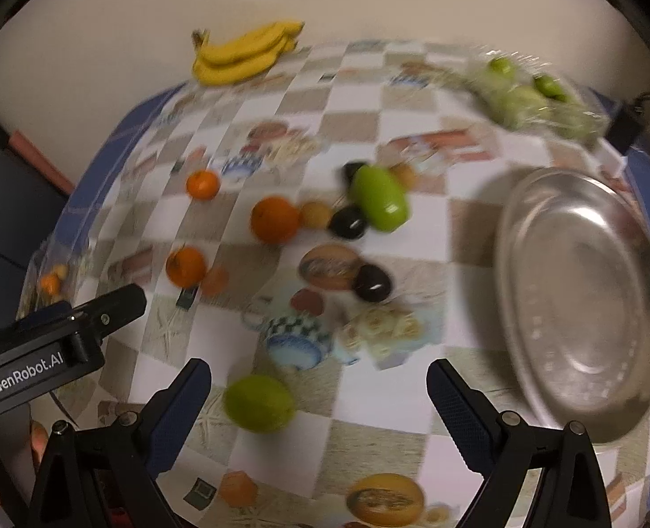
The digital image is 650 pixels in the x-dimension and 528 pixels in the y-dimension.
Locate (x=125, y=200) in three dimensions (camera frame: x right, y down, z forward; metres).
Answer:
(-0.307, -0.107, 0.334)

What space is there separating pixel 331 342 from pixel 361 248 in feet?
0.251

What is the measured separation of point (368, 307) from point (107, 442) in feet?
0.570

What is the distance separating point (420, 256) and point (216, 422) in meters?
0.205

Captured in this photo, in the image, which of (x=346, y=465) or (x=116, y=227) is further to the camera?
(x=116, y=227)

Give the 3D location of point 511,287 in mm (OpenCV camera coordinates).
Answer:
(128, 13, 155)

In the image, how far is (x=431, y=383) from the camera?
100 millimetres

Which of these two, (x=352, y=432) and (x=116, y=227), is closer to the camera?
(x=352, y=432)

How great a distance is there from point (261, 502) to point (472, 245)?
252 millimetres

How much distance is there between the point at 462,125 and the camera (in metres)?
0.246

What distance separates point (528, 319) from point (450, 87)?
11.71 inches

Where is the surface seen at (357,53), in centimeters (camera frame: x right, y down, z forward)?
(5.7, -35.5, 35.5)

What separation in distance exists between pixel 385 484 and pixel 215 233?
0.852 feet

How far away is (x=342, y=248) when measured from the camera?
0.216m

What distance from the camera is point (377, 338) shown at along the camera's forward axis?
0.181 metres

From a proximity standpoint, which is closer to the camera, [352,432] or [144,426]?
[144,426]

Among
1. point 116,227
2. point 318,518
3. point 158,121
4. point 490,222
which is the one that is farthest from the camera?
point 158,121

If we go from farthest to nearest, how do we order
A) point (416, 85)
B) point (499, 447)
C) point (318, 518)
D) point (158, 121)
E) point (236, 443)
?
point (158, 121) → point (416, 85) → point (236, 443) → point (318, 518) → point (499, 447)

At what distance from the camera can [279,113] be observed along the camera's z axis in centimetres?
31.4

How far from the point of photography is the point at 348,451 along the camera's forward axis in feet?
0.493

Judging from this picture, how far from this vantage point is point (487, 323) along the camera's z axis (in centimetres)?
16.7

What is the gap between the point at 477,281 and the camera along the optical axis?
0.181 meters

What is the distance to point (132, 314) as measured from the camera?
0.117m
